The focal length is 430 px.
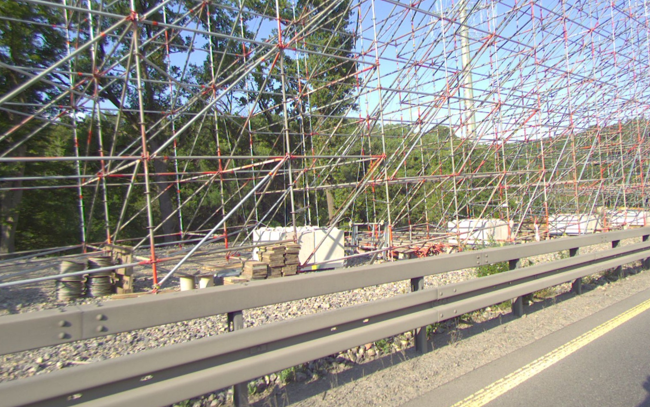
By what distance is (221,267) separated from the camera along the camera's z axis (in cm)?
1005

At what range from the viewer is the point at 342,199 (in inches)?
1163

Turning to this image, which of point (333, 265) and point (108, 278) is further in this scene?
point (333, 265)

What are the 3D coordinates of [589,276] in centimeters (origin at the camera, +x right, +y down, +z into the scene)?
(471, 125, 756)

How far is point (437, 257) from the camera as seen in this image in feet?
36.7

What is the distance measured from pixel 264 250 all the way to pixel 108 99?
25599 millimetres

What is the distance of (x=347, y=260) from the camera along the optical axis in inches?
387

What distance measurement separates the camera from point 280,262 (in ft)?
24.8

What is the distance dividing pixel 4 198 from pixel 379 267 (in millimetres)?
21295

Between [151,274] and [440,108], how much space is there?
25.8 ft

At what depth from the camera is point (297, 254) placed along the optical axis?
7791 millimetres

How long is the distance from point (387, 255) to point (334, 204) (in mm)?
19391

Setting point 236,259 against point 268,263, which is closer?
point 268,263

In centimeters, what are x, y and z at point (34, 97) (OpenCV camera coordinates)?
(-1721, -605, 2539)

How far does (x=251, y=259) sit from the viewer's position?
7745 mm

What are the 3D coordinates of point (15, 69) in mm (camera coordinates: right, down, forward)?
(-4745, -1980, 6566)

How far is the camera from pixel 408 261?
9.84 metres

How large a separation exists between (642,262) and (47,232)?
30499 millimetres

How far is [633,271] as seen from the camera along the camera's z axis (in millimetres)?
8380

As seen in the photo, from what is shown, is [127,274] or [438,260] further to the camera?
[438,260]

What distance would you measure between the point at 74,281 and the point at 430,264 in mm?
7682

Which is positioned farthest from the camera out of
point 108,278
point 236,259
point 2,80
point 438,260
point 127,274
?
point 2,80

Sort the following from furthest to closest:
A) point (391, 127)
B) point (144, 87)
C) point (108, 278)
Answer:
point (391, 127) > point (108, 278) > point (144, 87)
